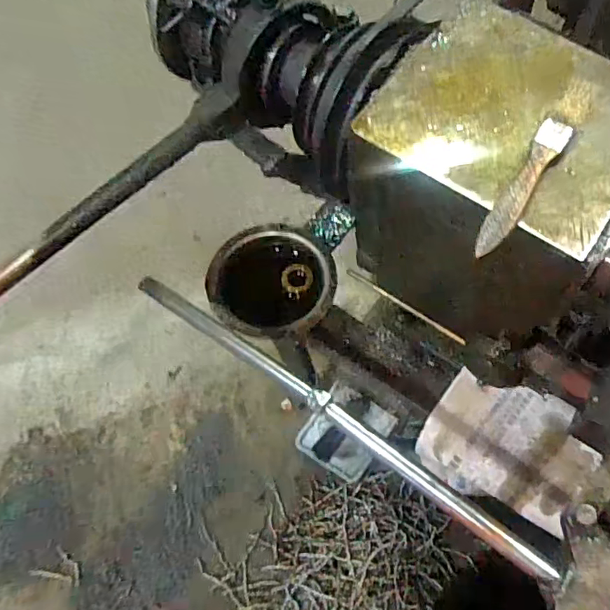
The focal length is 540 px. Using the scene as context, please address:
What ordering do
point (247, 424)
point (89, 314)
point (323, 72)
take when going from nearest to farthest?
1. point (323, 72)
2. point (247, 424)
3. point (89, 314)

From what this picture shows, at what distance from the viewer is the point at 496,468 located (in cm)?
54.1

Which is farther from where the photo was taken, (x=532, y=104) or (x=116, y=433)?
(x=116, y=433)

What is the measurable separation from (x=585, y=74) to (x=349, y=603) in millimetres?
1097

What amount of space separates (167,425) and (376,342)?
900 millimetres

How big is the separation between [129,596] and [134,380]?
0.49 m

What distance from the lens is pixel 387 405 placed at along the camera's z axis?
0.61m

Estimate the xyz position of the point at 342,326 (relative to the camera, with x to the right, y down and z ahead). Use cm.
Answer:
(4.8, 2.6, 62.3)

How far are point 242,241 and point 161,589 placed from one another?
0.95 m

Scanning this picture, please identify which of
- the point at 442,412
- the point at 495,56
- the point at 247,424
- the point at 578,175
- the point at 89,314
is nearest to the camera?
the point at 578,175

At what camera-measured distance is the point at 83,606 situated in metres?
1.23

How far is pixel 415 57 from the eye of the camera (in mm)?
374

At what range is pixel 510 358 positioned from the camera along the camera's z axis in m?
0.45

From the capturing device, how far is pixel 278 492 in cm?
125.4

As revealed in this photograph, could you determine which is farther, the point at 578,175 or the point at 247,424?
the point at 247,424

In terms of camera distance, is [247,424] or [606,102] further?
[247,424]

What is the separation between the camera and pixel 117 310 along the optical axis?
1484 millimetres

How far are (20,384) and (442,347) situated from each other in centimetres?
116.9

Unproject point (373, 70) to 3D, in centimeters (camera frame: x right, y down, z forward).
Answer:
(5.2, -16.5, 38.6)

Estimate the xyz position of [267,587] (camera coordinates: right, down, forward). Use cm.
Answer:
(-7.2, 61.2, 116.0)

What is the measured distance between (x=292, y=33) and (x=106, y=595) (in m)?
1.22

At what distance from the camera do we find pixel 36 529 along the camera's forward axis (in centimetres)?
130.8

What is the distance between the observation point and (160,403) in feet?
4.57
